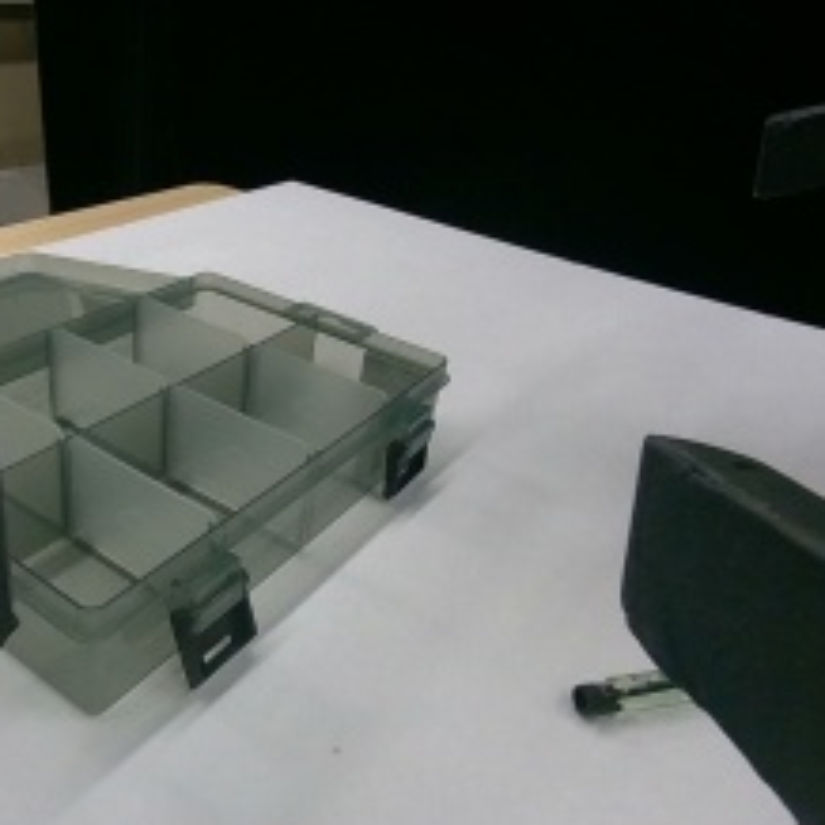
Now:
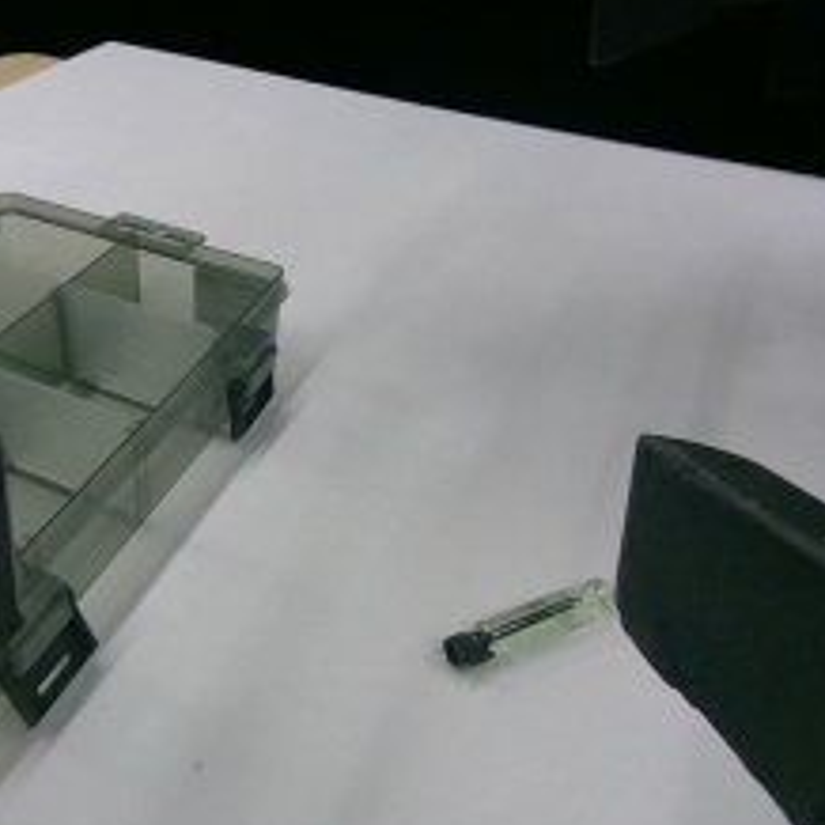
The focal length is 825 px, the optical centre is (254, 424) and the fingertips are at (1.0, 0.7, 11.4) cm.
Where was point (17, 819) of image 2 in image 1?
[172, 761]
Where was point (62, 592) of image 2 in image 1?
[238, 574]
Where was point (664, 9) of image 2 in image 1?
[822, 164]
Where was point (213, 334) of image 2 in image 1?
[384, 398]
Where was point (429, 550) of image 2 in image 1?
[562, 616]
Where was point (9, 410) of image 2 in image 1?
[200, 431]
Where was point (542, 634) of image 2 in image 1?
[669, 702]
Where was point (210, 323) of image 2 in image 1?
[382, 388]
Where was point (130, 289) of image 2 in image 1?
[304, 363]
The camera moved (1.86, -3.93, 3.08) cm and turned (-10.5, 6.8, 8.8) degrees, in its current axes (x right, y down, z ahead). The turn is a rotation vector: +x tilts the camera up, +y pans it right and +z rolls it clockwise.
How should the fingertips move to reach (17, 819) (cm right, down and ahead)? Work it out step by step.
Same point in image 1: (172, 761)
Lens distortion: small
With the camera's turn undone = (172, 761) rotated by (10.5, -6.8, -8.8) degrees = (119, 615)
Disparity in y = 615 − 819 = -204 px
Pixels from centre = 615 − 424 = 191 px
Depth = (focal length × move down − pixels from centre × move ahead) ÷ disparity = (825 × (-3.93) − 191 × 3.08) ÷ (-204) = (-3242.25 − 588.28) ÷ (-204) = -3830.53 ÷ (-204) = 18.8 cm
Right of the camera = (x − centre x) × depth ÷ focal length = (17 − 254) × 18.8 ÷ 825 = -5.4 cm
Down from the camera = (y − centre y) × depth ÷ focal length = (819 − 424) × 18.8 ÷ 825 = 9.0 cm
From the fingertips = (right, down, depth) − fingertips = (-5.4, 9.0, 18.8) − (1.0, 0.7, 11.4) = (-6.4, 8.3, 7.4) cm
Between the fingers? no
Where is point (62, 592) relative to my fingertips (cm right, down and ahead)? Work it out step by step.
Same point in image 1: (238, 574)
Lens distortion: small
With the camera's turn undone = (238, 574) rotated by (10.5, -6.8, -8.8) degrees = (152, 430)
Disparity in y = 430 − 592 = -162 px
Pixels from centre = 430 − 424 = 6 px
Depth = (focal length × move down − pixels from centre × move ahead) ÷ disparity = (825 × (-3.93) − 6 × 3.08) ÷ (-162) = (-3242.25 − 18.48) ÷ (-162) = -3260.73 ÷ (-162) = 20.1 cm
Right of the camera = (x − centre x) × depth ÷ focal length = (62 − 254) × 20.1 ÷ 825 = -4.7 cm
Down from the camera = (y − centre y) × depth ÷ focal length = (592 − 424) × 20.1 ÷ 825 = 4.1 cm
From the fingertips = (right, down, depth) − fingertips = (-4.7, 4.1, 20.1) − (1.0, 0.7, 11.4) = (-5.7, 3.4, 8.7) cm
Between the fingers? no
